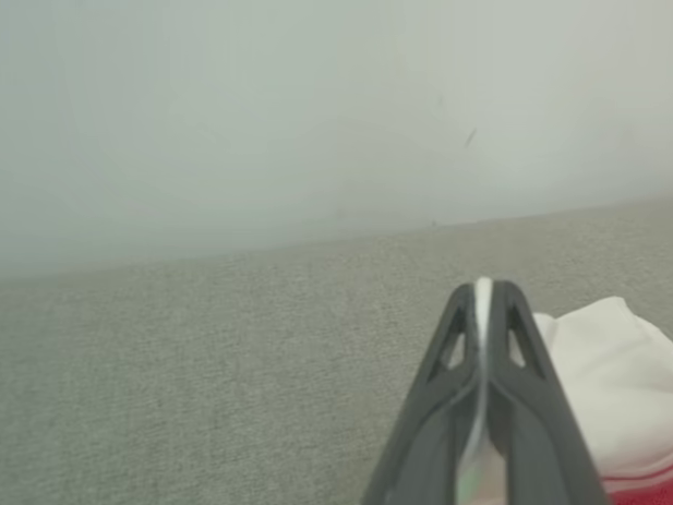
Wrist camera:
What's the distance from my viewpoint to the point at (612, 260)? About 299 millimeters from the camera.
What's the distance from my viewpoint to the pale wall at (324, 32)? The pale wall at (324, 32) sits about 415 millimeters away.
Measure how far the pale wall at (324, 32) and the point at (473, 57) are from each other. Approximately 124 millimeters.
Would you say the point at (557, 17) or the point at (310, 334) is farther from the camera? The point at (557, 17) is the farther one.
Who's closer to the camera, the point at (232, 346) or the point at (31, 53)? The point at (232, 346) is nearer the lens.
